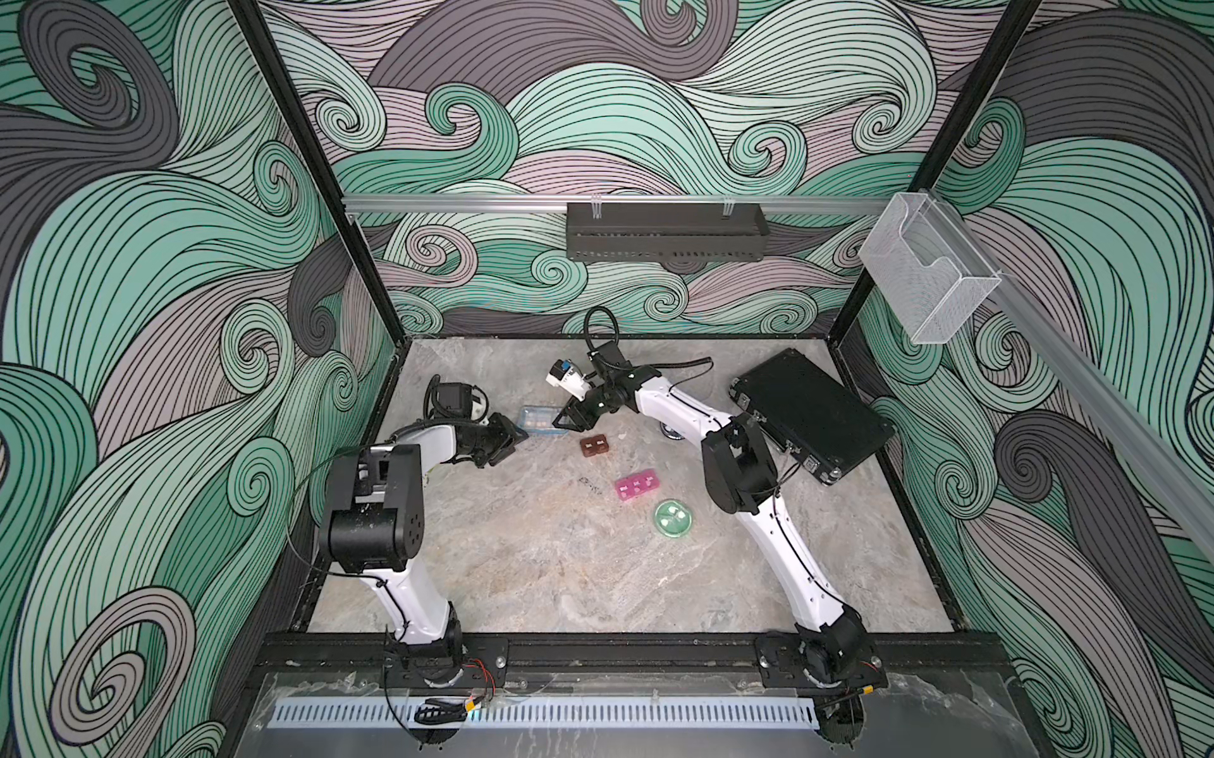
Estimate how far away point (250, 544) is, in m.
0.75
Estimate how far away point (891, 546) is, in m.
0.88
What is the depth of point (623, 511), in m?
0.92
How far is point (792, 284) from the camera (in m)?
1.17
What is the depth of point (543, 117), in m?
0.86
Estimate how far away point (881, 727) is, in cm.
70.1
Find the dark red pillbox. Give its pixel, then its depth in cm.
(594, 445), 99.3 cm
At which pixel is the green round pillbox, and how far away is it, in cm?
(673, 518), 89.8 cm
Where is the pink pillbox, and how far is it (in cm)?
(628, 487), 94.0 cm
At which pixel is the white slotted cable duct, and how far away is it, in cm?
(754, 712), 71.0 cm
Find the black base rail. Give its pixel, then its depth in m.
(306, 655), 0.762 m
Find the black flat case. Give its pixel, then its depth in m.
(826, 428), 0.997 m
